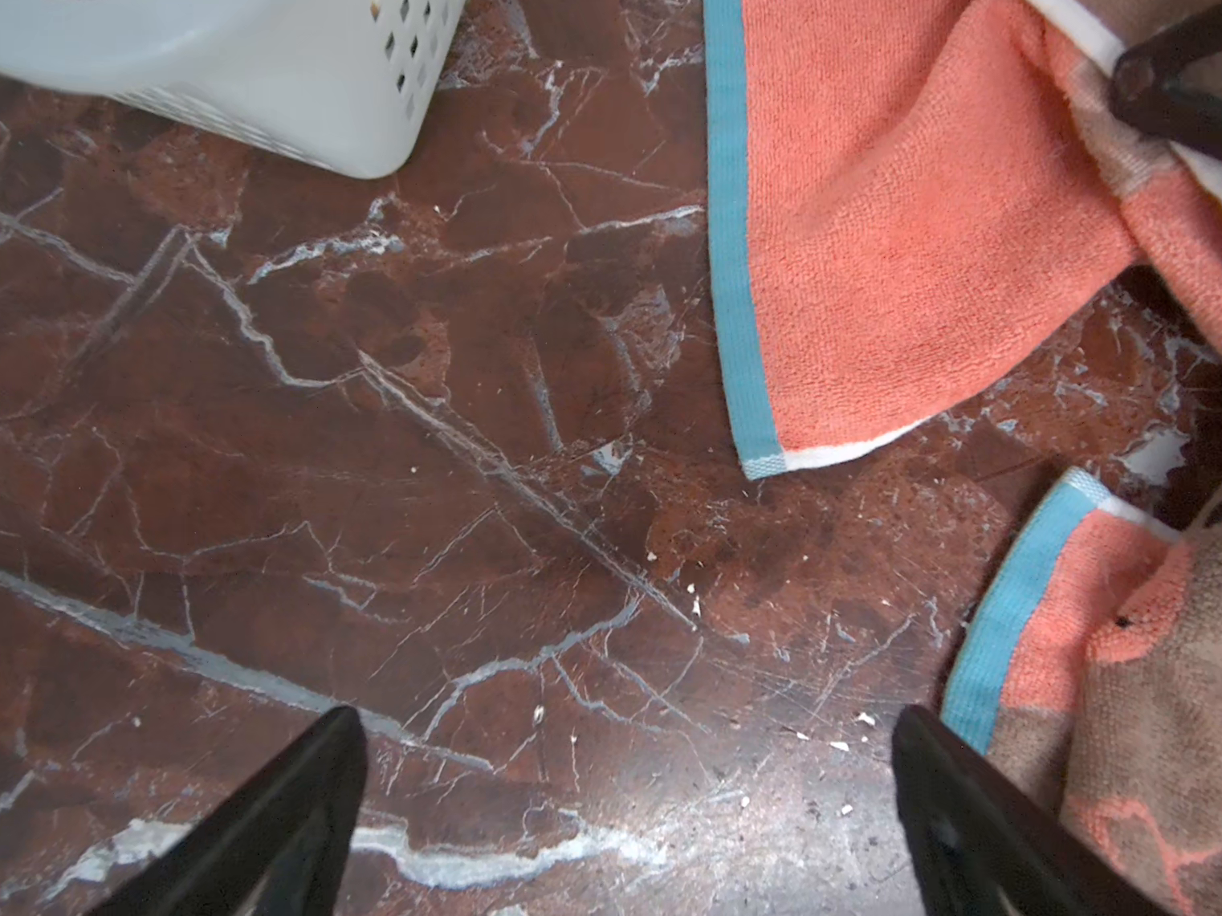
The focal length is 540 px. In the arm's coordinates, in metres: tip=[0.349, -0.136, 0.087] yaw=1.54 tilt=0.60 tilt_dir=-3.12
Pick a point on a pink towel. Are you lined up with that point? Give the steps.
Pink towel: pixel (902, 244)
Going straight down, the gripper lands at: (630, 639)
Gap right in the picture ≈ 0.086 m
Gap up in the picture ≈ 0.116 m
Picture right, in the arm's axes = (cos(yaw), sin(yaw)) = (cos(1.54), sin(1.54)) = (0.031, 1.000)
Picture up, in the arm's axes = (-sin(yaw), cos(yaw)) = (-1.000, 0.031)
Move = gap right * picture right + gap up * picture up = 0.086 * (0.031, 1.000) + 0.116 * (-1.000, 0.031) = (-0.113, 0.090) m
New position = tip + move = (0.349, -0.136) + (-0.113, 0.090) = (0.236, -0.046) m
Length of the move = sqrt((-0.113)^2 + 0.090^2) = 0.144 m
Lined up (within 0.02 m)? 0.144 >= 0.02, so no
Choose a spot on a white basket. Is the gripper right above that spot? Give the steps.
White basket: pixel (326, 94)
Going straight down, the gripper lands at: (630, 639)
Gap right in the picture ≈ -0.071 m
Gap up in the picture ≈ 0.130 m
Picture right, in the arm's axes = (cos(yaw), sin(yaw)) = (cos(1.54), sin(1.54)) = (0.031, 1.000)
Picture up, in the arm's axes = (-sin(yaw), cos(yaw)) = (-1.000, 0.031)
Move = gap right * picture right + gap up * picture up = -0.071 * (0.031, 1.000) + 0.130 * (-1.000, 0.031) = (-0.132, -0.067) m
New position = tip + move = (0.349, -0.136) + (-0.132, -0.067) = (0.217, -0.203) m
Length of the move = sqrt((-0.132)^2 + (-0.067)^2) = 0.148 m
Lined up (within 0.02 m)? 0.148 >= 0.02, so no
